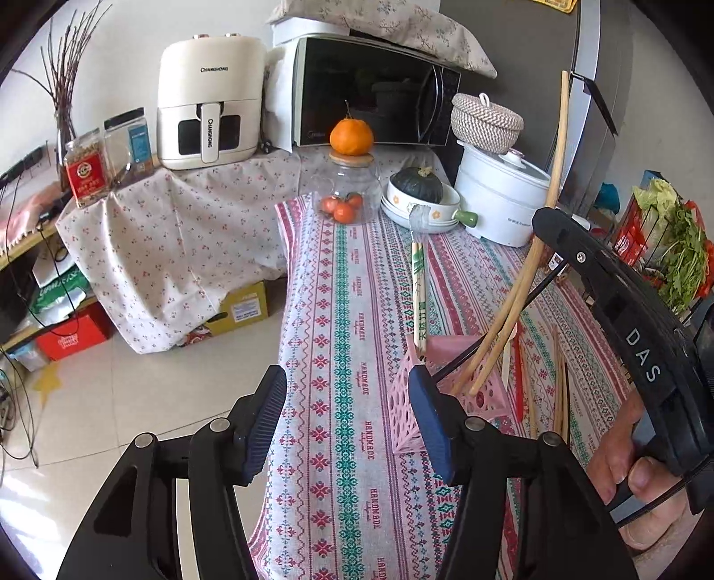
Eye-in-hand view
> What's the distance from my viewpoint to the surface at [218, 133] in millimetres? A rough figure will do. Return JSON.
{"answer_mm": 386}
> How far into the scene is the surface at [193, 375], counting from the camera in millimetres? A rough figure will do. Return JSON.
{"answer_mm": 586}
> Could you figure out which of the surface at [360, 398] and the surface at [147, 335] is farther away? Return JSON.
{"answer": "surface at [147, 335]"}
> How far into the scene is the surface at [362, 382], counting from the camera in millimetres? A rough figure will do. Return JSON.
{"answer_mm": 293}
> Judging from the image, how far is the surface at [362, 382] from the surface at [147, 335] in millimetres? A rough figure will do. Return JSON.
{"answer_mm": 556}
> From where this photo was taken, how far away is the surface at [525, 389] in millimetres? A rough figure will do. Return JSON.
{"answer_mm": 297}
> What is the distance between the camera and the surface at [249, 220] in millimetres? A rough figure will do. Return JSON.
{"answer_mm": 593}
